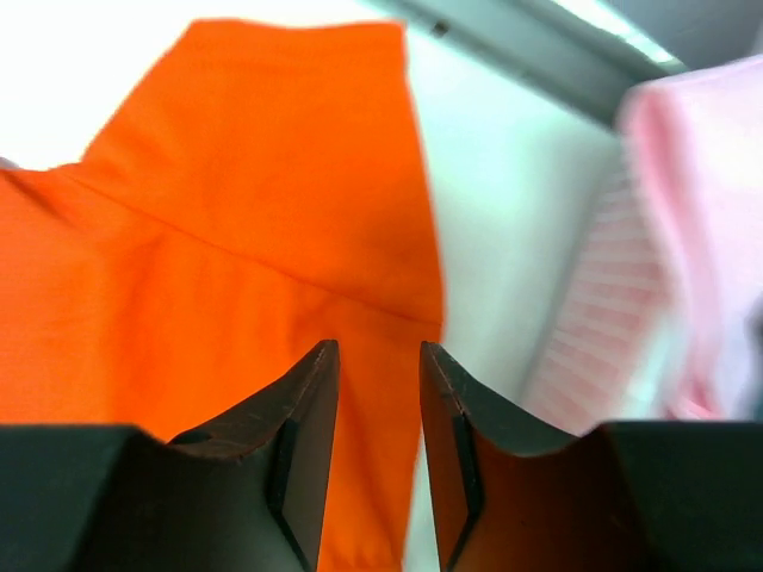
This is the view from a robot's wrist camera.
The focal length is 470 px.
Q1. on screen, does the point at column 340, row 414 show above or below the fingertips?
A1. Below.

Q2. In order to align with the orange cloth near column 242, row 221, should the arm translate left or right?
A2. Left.

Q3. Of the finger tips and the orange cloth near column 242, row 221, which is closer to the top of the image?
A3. The orange cloth near column 242, row 221.

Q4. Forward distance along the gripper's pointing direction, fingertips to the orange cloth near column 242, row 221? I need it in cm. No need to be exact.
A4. 7 centimetres.

